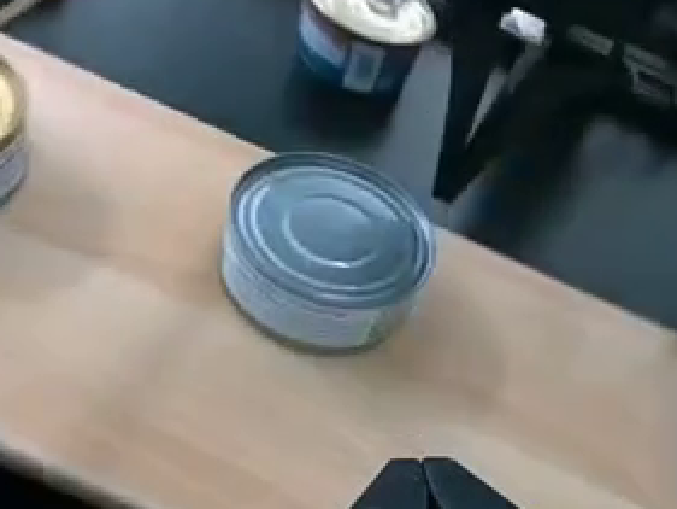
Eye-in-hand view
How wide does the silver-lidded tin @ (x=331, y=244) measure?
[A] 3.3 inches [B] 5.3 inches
A
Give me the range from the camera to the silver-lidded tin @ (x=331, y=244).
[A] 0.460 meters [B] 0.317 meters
B
